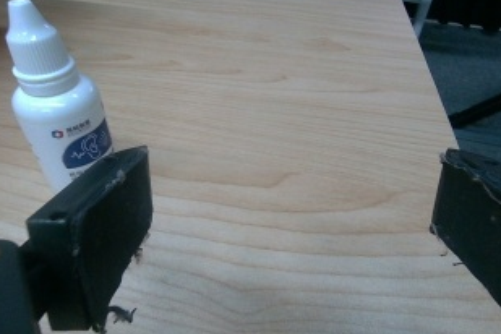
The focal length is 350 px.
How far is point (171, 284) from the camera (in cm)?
13.0
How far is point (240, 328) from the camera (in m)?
0.120
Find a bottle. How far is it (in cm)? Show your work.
Location: (59, 115)
Edge pixels: (13, 106), (80, 73)
Size in the image = sqrt((80 - 13)^2 + (106 - 73)^2) = 75 px
Actual size: about 2.6 cm
Depth = focal length * actual size / size in the image = 350 * 2.6 / 75 = 12.1 cm
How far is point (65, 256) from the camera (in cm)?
6.2
